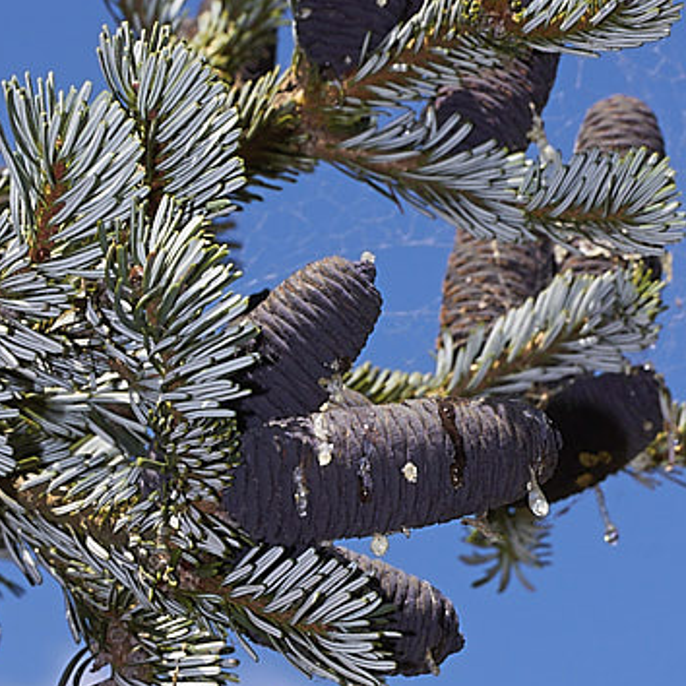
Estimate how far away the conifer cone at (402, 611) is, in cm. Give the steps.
Edges: (341, 548), (410, 677)
Actual size: about 3.6 cm
Apparent size = sqrt((410 - 341)^2 + (677 - 548)^2) = 146 px
Focal length: about 4390 px
Depth = focal length * actual size / apparent size = 4390 * 3.6 / 146 = 108.2 cm
